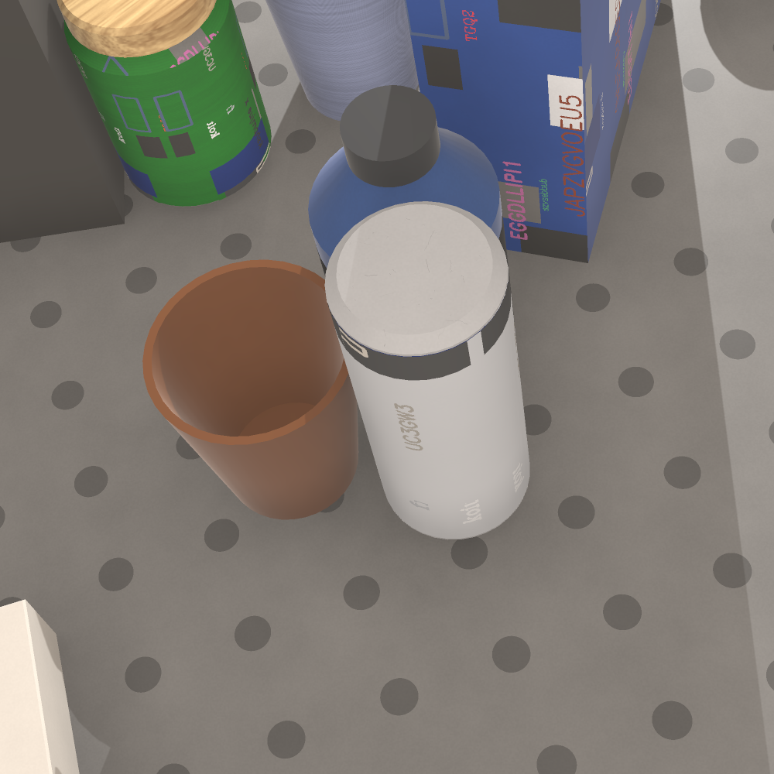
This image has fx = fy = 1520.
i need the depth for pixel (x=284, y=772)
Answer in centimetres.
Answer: 50.3cm from the camera.
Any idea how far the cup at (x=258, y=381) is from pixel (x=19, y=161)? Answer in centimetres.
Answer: approx 13.1cm
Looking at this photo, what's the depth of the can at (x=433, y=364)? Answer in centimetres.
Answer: It's roughly 43.0cm from the lens.
